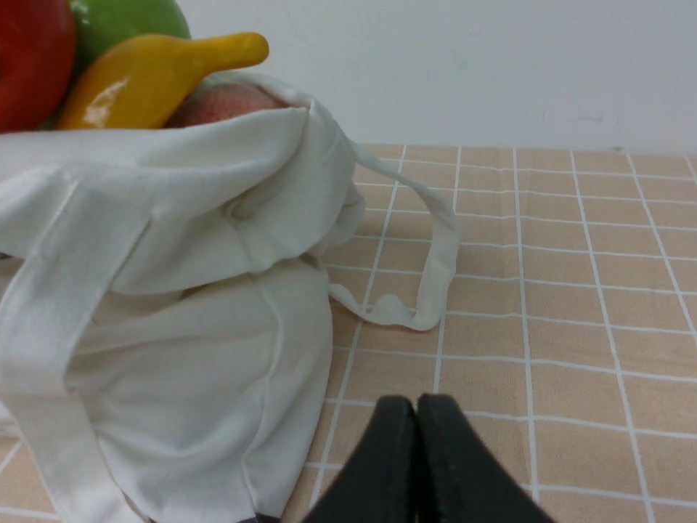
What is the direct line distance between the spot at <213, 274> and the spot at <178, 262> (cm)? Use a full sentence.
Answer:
A string stretched from the spot at <213, 274> to the spot at <178, 262> would measure 1.6 centimetres.
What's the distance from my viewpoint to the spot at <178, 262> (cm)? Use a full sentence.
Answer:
The distance between the lens and the spot at <178, 262> is 24.0 centimetres.
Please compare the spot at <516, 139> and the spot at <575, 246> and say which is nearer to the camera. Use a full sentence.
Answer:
Between the spot at <575, 246> and the spot at <516, 139>, the nearer to the camera turns out to be the spot at <575, 246>.
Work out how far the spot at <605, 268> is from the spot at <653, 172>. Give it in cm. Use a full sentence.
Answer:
The distance of the spot at <605, 268> from the spot at <653, 172> is about 16.3 centimetres.
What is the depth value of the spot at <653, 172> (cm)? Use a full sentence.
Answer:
The distance between the lens and the spot at <653, 172> is 53.8 centimetres.
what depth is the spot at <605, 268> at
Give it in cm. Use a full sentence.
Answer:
The camera's distance to the spot at <605, 268> comes out to 42.4 centimetres.
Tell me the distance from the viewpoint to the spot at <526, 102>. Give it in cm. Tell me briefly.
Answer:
The spot at <526, 102> is at a depth of 55.6 centimetres.
